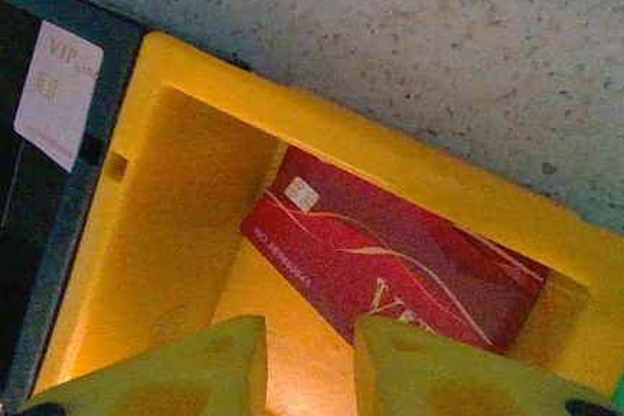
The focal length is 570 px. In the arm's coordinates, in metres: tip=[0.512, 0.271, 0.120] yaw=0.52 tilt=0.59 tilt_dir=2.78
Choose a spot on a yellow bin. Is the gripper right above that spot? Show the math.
Yellow bin: pixel (166, 265)
Spot straight below the gripper: (421, 240)
Offset right in the image ≈ -0.071 m
Offset up in the image ≈ -0.007 m
Image right, in the arm's axes = (cos(yaw), sin(yaw)) = (cos(0.52), sin(0.52)) = (0.868, 0.497)
Image up, in the arm's axes = (-sin(yaw), cos(yaw)) = (-0.497, 0.868)
Move = offset right * image right + offset up * image up = -0.071 * (0.868, 0.497) + (-0.007) * (-0.497, 0.868) = (-0.058, -0.041) m
New position = tip + move = (0.512, 0.271) + (-0.058, -0.041) = (0.454, 0.230) m
Length of the move = sqrt((-0.058)^2 + (-0.041)^2) = 0.071 m
Lined up (within 0.02 m)? 0.071 >= 0.02, so no
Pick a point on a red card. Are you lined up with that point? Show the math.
Red card: pixel (362, 251)
Spot straight below the gripper: (421, 240)
Offset right in the image ≈ -0.019 m
Offset up in the image ≈ -0.005 m
Image right, in the arm's axes = (cos(yaw), sin(yaw)) = (cos(0.52), sin(0.52)) = (0.868, 0.497)
Image up, in the arm's axes = (-sin(yaw), cos(yaw)) = (-0.497, 0.868)
Move = offset right * image right + offset up * image up = -0.019 * (0.868, 0.497) + (-0.005) * (-0.497, 0.868) = (-0.014, -0.014) m
New position = tip + move = (0.512, 0.271) + (-0.014, -0.014) = (0.498, 0.257) m
Length of the move = sqrt((-0.014)^2 + (-0.014)^2) = 0.01980 m
Lined up (within 0.02 m)? 0.01980 < 0.02, so yes
